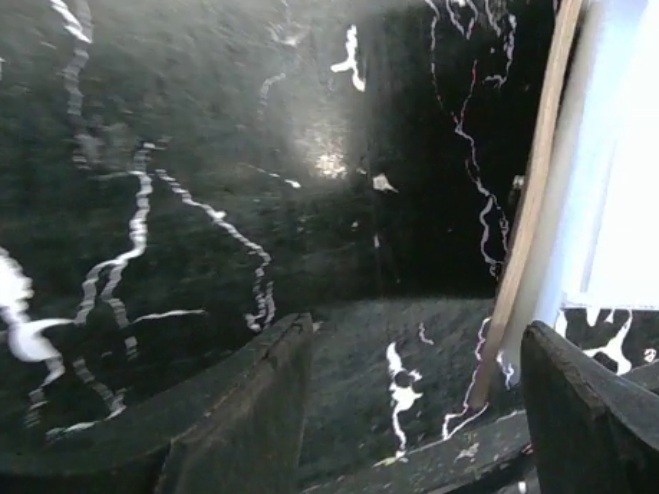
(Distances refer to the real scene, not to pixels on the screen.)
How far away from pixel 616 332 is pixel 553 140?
0.307 ft

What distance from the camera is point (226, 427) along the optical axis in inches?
3.50

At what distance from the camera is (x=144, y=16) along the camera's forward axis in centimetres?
15.0

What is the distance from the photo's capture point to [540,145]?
177 millimetres

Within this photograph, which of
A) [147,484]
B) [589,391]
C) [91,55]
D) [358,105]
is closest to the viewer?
[147,484]

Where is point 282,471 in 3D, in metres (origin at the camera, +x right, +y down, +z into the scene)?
(-0.009, 0.044, 0.122)

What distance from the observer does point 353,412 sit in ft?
0.66

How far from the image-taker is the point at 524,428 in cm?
23.1

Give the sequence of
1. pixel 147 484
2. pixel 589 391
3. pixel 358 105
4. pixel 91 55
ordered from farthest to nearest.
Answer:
pixel 358 105, pixel 91 55, pixel 589 391, pixel 147 484

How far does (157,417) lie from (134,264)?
0.08 metres

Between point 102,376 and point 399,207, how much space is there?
93 millimetres

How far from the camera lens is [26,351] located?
16.6cm

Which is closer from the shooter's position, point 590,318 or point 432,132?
point 432,132

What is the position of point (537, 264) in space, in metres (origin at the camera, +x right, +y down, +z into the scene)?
(0.065, 0.006, 0.185)

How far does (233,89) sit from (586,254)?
4.42 inches

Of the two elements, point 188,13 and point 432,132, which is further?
point 432,132

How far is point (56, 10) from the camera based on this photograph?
145mm

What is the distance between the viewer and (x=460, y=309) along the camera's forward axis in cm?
20.1

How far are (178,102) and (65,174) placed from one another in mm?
31

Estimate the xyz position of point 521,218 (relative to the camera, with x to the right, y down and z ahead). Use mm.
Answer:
(60, -9, 186)

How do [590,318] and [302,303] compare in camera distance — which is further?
[590,318]

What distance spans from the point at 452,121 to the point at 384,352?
2.95 inches

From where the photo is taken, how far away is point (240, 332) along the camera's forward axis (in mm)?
181
